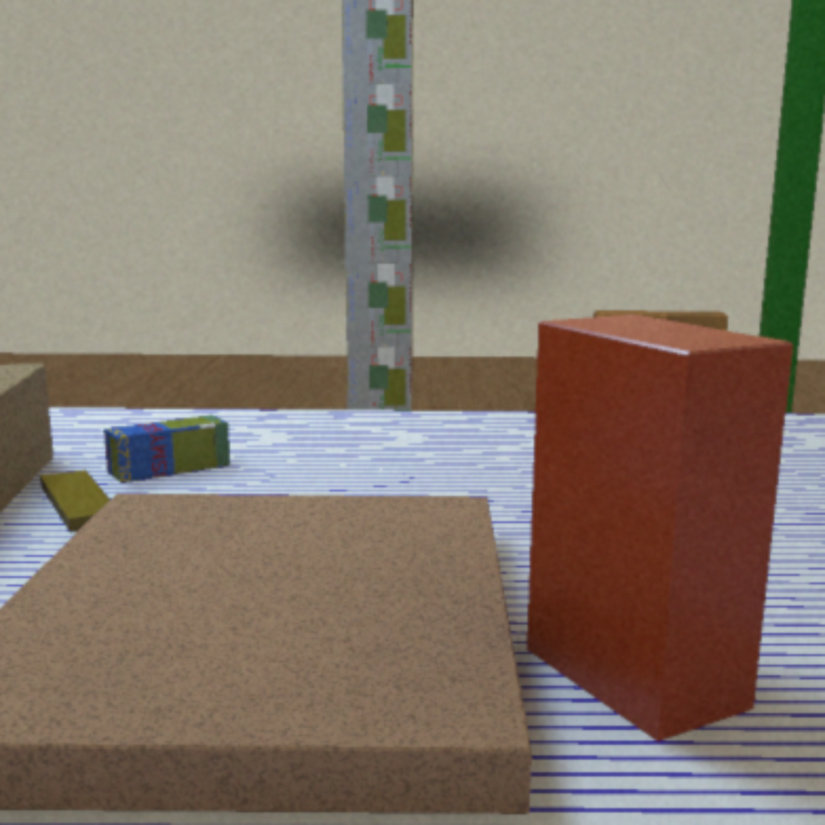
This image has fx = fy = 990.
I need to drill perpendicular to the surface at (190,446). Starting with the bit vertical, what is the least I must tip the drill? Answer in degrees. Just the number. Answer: 90
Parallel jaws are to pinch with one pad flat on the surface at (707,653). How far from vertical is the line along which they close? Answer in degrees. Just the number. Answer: 90
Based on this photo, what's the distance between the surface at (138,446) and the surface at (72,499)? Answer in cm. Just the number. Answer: 6.1
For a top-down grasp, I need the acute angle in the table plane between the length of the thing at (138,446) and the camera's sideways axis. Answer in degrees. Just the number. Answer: 34
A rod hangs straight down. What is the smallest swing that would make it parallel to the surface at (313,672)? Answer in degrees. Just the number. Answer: 90
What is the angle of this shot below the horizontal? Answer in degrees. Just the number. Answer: 13
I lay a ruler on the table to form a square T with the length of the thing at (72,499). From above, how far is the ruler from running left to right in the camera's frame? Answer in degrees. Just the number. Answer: 29
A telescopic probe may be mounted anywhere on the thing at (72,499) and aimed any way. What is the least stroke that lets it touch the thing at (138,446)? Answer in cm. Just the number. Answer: 1.4
